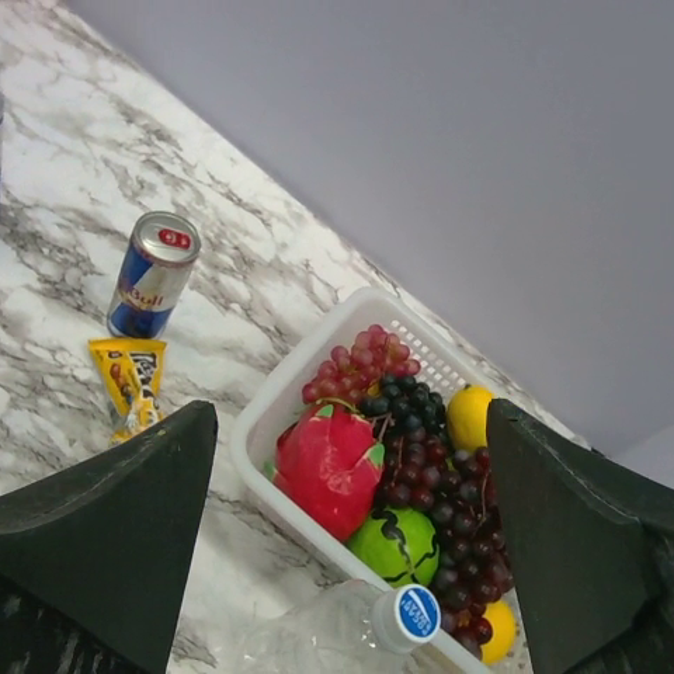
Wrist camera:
Operator: To get the yellow snack packet at 129,364 sharp after focusing on the small whitish bottle cap at 403,611, would the focus have to move farther out?
(a) yes
(b) no
Robot: a
Operator: Suppose the picture is drawn on a screen starting at its bottom row. Which shows up first, the small whitish bottle cap at 403,611 or the yellow snack packet at 129,364?
(a) the yellow snack packet
(b) the small whitish bottle cap
Robot: b
Operator: To bring the small whitish bottle cap at 403,611 horizontally closer to the yellow snack packet at 129,364, is moving it rightward in the image the wrong way?
(a) yes
(b) no
Robot: a
Operator: If a function returns true when its first argument is farther from the camera, does `check(the yellow snack packet at 129,364, the small whitish bottle cap at 403,611)` return true?
(a) no
(b) yes
Robot: b
Operator: Were the small whitish bottle cap at 403,611 swapped with the yellow snack packet at 129,364, would the small whitish bottle cap at 403,611 move toward the left side of the frame?
(a) yes
(b) no
Robot: a
